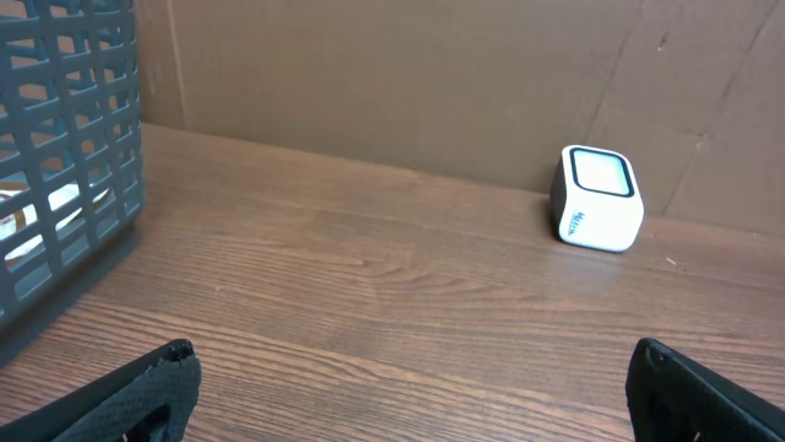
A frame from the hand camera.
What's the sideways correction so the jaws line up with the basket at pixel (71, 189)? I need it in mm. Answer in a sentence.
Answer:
To line the gripper up with the basket, it needs to move 226 mm to the left.
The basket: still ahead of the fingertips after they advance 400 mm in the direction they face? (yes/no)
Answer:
no
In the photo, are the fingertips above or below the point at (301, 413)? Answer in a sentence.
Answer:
The fingertips appear above the point at (301, 413) in the photo.
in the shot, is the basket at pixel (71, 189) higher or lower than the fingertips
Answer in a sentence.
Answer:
In the shot, the basket at pixel (71, 189) appears higher than the fingertips.
